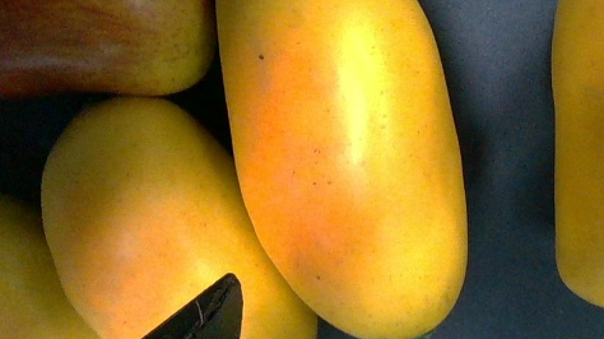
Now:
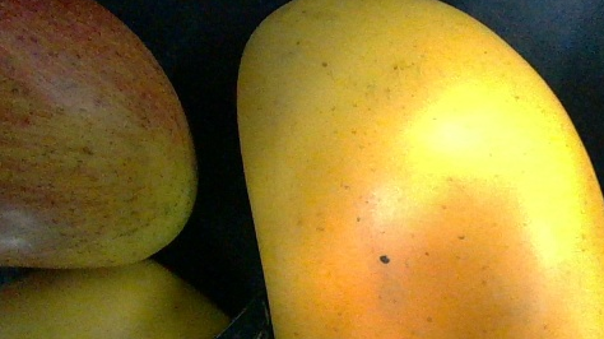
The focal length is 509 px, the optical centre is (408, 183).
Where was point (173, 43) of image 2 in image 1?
out of view
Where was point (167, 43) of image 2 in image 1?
out of view
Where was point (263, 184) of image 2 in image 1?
[257, 10]
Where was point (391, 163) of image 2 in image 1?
out of view
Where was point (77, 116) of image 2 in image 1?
out of view
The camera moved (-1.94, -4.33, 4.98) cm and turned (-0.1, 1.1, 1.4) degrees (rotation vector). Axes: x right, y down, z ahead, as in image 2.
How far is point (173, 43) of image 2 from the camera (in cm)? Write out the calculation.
In image 1: out of view, so can't triangulate
Estimated depth ≈ 12.2 cm
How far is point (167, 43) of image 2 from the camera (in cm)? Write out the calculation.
In image 1: out of view, so can't triangulate
Estimated depth ≈ 12.2 cm
